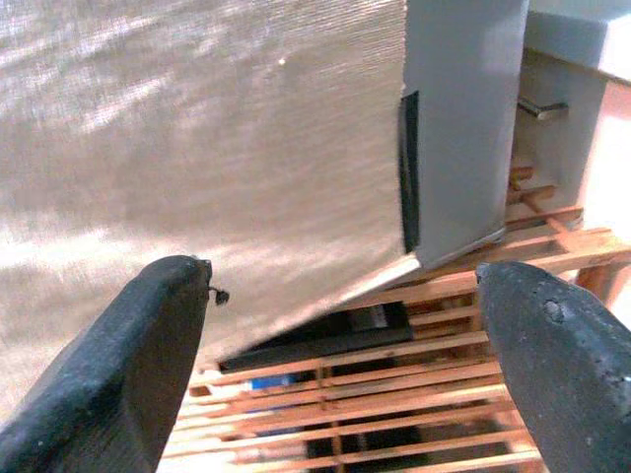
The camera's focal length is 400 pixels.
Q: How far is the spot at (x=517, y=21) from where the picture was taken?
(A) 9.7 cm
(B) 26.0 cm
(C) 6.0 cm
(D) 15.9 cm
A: (B)
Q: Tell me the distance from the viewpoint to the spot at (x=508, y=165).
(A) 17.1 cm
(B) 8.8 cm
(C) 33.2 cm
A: (C)
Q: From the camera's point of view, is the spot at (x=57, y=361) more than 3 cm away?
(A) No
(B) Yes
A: (B)
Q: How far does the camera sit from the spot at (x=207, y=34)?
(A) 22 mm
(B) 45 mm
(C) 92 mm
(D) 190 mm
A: (D)
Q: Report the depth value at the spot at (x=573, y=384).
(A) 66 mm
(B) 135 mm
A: (A)
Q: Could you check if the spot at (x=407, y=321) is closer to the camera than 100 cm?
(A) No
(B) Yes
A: (B)
